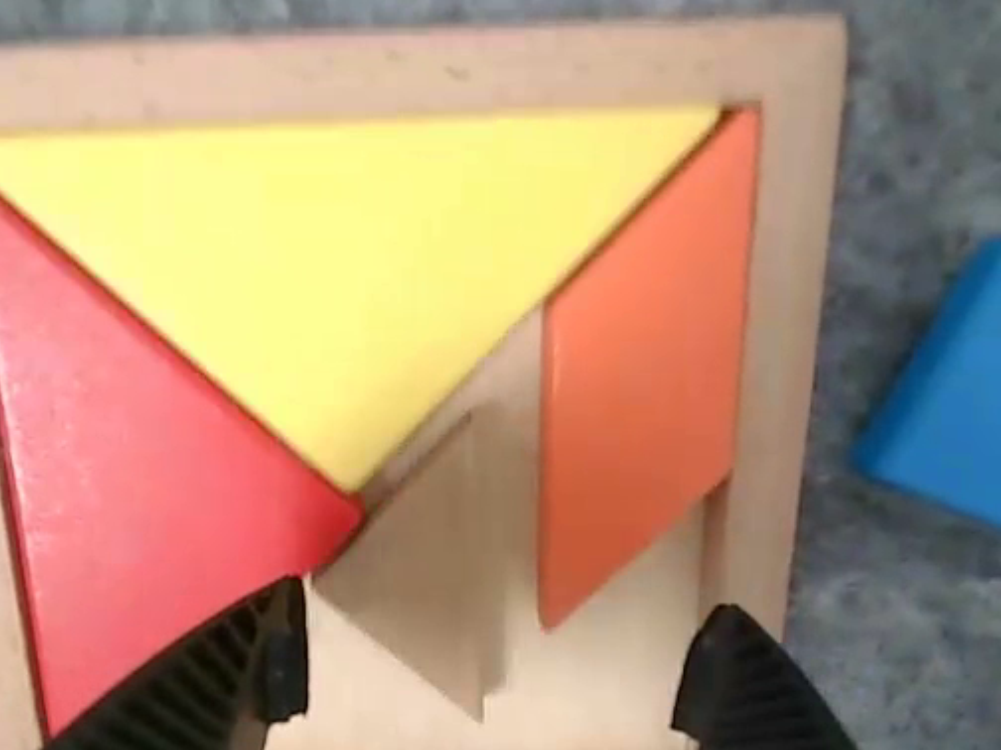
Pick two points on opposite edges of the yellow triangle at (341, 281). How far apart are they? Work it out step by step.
True size ≈ 5.0 cm
Edges: (335, 124), (350, 491)
Apparent size = √((350 − 335)² + (491 − 124)²) = 367 px
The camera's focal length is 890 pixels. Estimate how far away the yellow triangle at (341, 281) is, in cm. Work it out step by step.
Distance from the camera = focal length × true size ÷ apparent size = 890 × 5.0 ÷ 367 = 12.1 cm
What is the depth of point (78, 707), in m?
0.141
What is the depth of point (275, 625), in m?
0.114
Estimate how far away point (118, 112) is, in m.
0.115
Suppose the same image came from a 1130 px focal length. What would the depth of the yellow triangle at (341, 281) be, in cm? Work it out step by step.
Distance from the camera = focal length × true size ÷ apparent size = 1130 × 5.0 ÷ 367 = 15.4 cm
